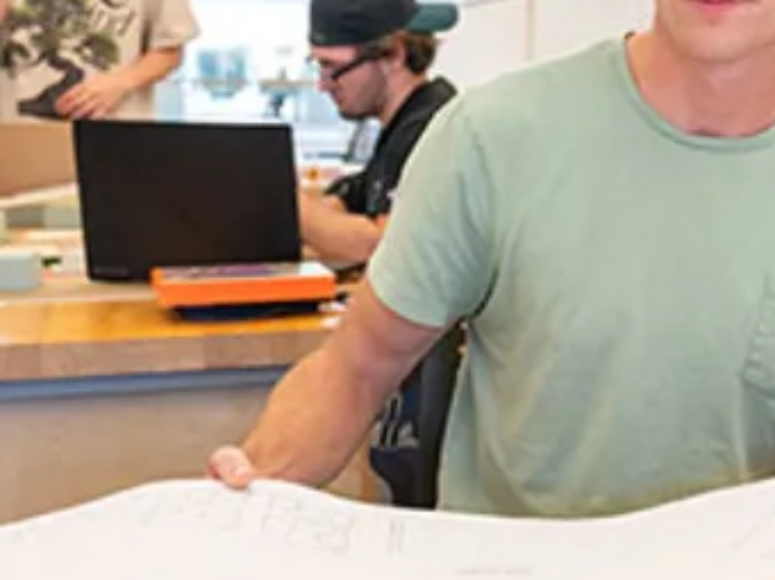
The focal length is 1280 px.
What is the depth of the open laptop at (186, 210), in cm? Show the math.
Opposite edges: (79, 200), (298, 200)
Real span: about 30.8 cm
Apparent span = 298 - 79 = 219 px
Depth = focal length * real span / apparent span = 1280 * 30.8 / 219 = 180.0 cm
